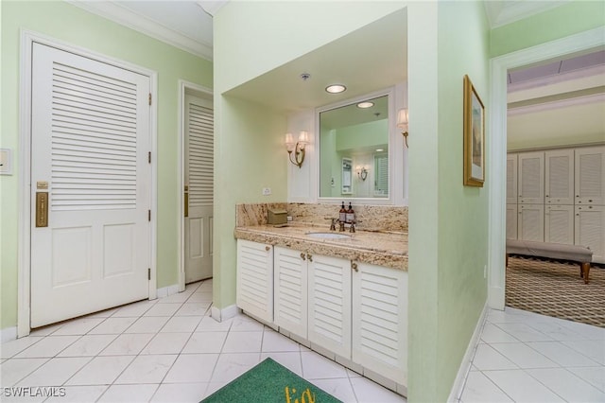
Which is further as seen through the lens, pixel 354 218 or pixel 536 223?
pixel 536 223

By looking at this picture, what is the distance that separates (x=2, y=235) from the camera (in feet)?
6.50

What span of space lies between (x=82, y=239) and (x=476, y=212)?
3.35 meters

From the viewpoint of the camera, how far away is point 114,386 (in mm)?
1547

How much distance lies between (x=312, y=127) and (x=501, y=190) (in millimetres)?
1955

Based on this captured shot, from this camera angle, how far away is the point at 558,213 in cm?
443

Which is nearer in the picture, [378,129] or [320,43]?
[320,43]

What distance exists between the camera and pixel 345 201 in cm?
249

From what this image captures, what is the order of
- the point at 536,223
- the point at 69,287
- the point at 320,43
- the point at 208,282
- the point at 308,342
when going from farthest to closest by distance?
the point at 536,223
the point at 208,282
the point at 69,287
the point at 308,342
the point at 320,43

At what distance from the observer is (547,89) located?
4.00m

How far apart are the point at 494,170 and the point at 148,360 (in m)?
3.32

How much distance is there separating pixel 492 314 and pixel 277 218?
2255 mm

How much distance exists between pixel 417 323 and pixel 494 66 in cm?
260

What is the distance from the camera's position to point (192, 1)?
2.39 metres

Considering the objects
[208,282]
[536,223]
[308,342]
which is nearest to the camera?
[308,342]

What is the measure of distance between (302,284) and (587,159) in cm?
513

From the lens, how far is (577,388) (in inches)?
61.1

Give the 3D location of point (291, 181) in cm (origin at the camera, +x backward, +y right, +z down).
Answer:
(-293, -12, -22)

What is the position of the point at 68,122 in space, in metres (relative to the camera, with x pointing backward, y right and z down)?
(-2.29, -2.03, -0.68)

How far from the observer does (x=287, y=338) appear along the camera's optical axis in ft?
6.88

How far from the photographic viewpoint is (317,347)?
190 cm

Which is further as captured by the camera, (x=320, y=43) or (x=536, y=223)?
(x=536, y=223)

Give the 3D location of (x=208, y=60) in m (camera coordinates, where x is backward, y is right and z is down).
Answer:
(-3.24, -1.15, -1.73)
